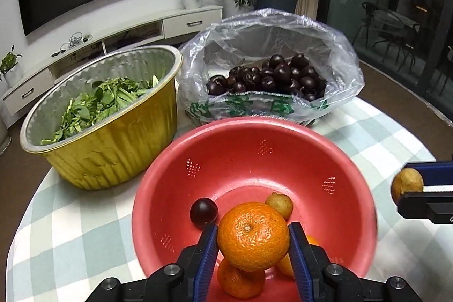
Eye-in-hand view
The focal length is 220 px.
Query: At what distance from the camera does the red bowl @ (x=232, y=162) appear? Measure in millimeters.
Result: 234 mm.
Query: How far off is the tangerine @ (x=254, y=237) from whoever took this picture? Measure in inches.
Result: I'd estimate 4.0 in.
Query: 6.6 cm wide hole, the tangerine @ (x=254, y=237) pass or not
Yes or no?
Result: yes
